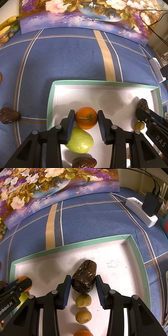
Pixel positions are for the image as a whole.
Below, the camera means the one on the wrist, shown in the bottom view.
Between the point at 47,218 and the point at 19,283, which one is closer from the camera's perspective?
the point at 19,283

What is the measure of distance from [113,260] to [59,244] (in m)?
0.120

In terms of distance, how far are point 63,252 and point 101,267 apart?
0.255 ft

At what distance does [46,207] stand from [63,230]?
0.186 meters

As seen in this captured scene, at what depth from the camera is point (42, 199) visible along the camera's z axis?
0.237 m

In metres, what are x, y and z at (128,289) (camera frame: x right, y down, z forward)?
(0.080, 0.066, 0.115)

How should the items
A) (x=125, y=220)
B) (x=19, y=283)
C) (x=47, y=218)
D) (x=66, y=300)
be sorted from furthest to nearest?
(x=47, y=218), (x=125, y=220), (x=19, y=283), (x=66, y=300)

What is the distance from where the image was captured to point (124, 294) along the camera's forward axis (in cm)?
11.3

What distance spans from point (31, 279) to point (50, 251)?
0.086 meters

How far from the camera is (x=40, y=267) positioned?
0.157 m

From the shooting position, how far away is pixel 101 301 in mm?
71

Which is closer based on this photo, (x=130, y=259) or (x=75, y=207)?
(x=130, y=259)

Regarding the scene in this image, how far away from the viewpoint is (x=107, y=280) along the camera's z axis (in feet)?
0.419

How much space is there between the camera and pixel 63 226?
7.43 inches

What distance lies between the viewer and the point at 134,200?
177 mm

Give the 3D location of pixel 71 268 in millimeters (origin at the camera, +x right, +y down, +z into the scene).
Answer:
(-23, 31, 147)

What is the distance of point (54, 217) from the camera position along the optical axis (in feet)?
0.699
